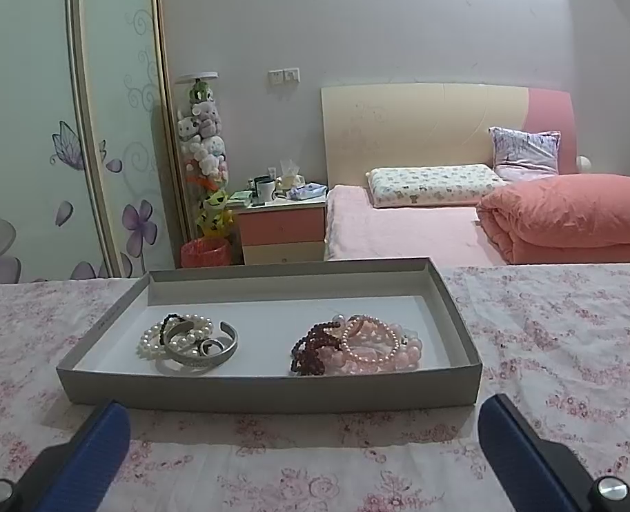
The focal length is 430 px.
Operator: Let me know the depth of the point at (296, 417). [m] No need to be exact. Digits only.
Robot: 0.3
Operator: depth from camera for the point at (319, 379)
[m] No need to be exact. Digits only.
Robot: 0.3
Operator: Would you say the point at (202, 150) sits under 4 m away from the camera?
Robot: yes
